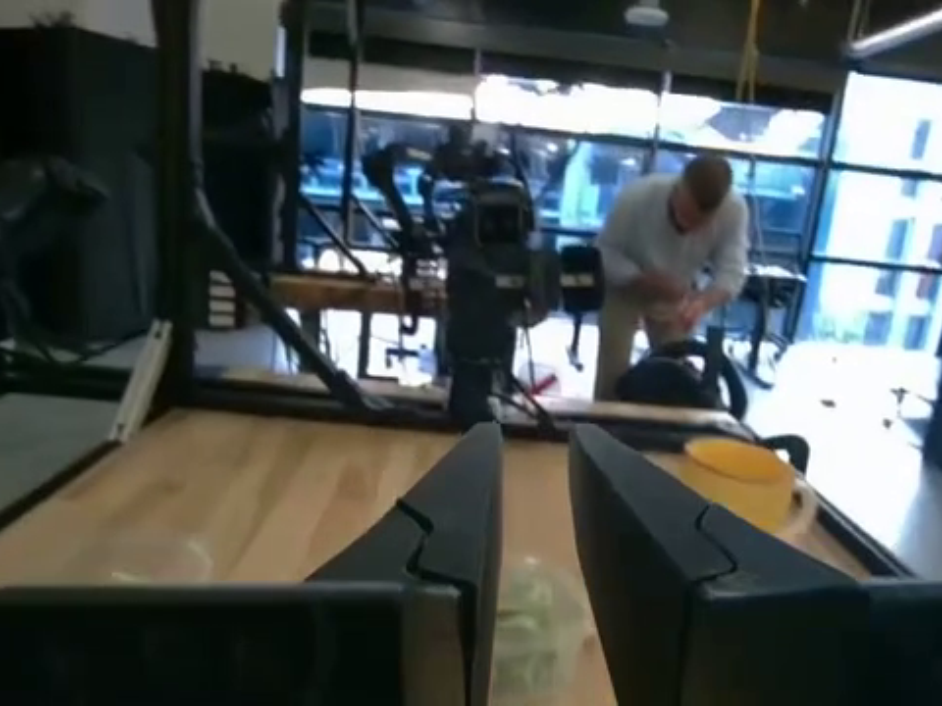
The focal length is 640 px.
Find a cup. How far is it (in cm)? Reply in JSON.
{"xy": [721, 473], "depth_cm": 49.1}
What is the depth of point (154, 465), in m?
0.624
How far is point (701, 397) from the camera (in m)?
1.879
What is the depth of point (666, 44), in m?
4.380
